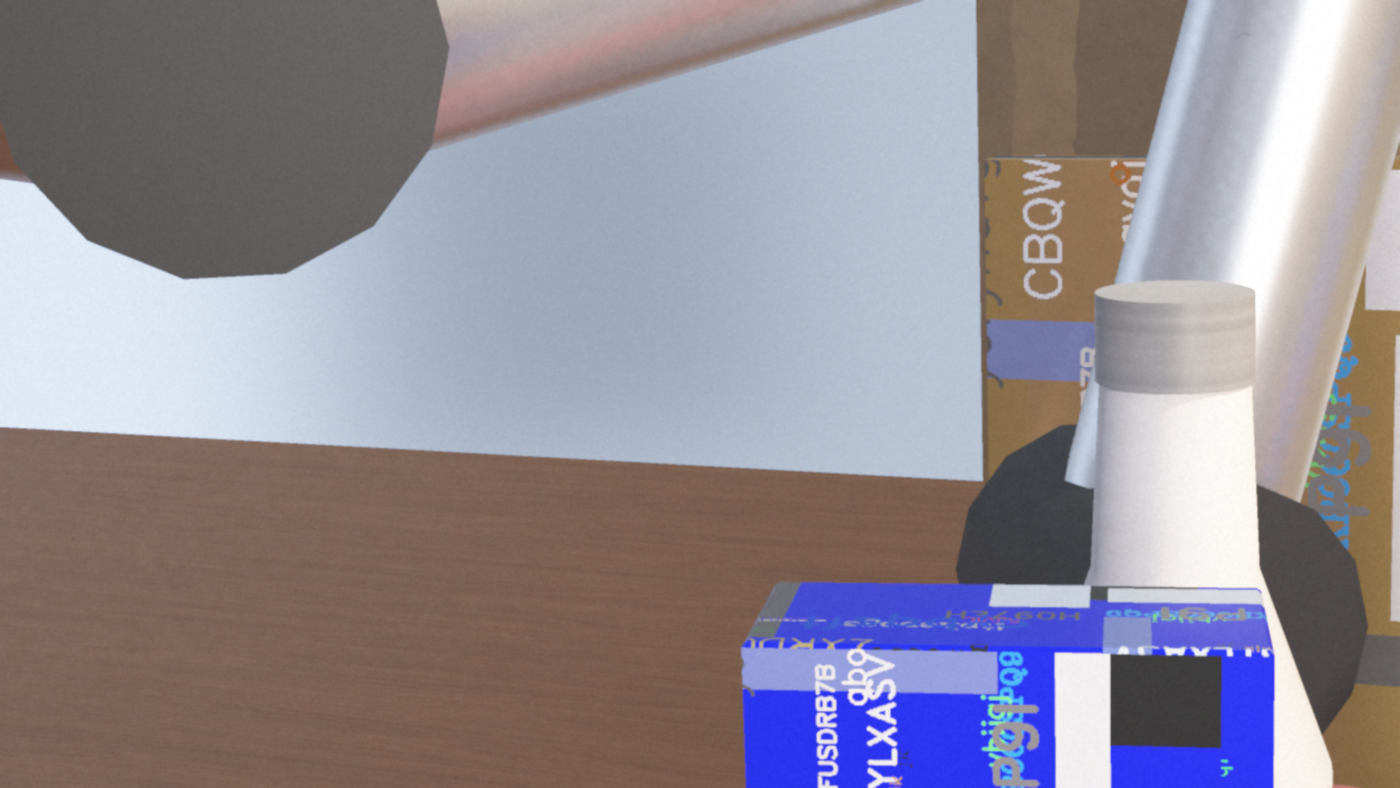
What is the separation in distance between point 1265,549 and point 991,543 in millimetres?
84

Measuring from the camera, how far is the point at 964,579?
0.678 m

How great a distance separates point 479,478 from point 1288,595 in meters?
4.968

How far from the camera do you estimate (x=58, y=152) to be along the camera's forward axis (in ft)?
1.388

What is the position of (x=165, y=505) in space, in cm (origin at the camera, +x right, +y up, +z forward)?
(-121.8, -25.4, 536.9)

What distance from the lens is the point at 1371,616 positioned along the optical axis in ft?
3.349

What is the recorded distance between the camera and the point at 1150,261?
2.042ft

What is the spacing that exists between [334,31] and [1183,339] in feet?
0.542

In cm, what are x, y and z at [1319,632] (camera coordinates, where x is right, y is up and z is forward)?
(16.1, -6.2, 61.3)

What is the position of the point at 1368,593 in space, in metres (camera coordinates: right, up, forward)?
(0.289, -0.086, 1.020)

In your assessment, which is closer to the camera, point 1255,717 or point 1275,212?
point 1255,717

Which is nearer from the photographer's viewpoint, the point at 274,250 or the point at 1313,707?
the point at 274,250

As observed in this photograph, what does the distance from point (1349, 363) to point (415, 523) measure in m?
4.210

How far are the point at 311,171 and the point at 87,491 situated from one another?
5298mm

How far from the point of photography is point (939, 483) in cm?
530.6

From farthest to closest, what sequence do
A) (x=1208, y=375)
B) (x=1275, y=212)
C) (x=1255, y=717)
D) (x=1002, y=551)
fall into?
(x=1002, y=551)
(x=1275, y=212)
(x=1208, y=375)
(x=1255, y=717)

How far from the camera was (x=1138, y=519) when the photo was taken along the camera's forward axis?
0.441 metres

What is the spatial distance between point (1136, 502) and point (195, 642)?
13.029 feet

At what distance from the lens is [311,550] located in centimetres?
490.4

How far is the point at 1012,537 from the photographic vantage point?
0.647m

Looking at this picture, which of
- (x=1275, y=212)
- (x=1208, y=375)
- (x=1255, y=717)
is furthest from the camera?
(x=1275, y=212)

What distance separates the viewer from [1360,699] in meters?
1.029
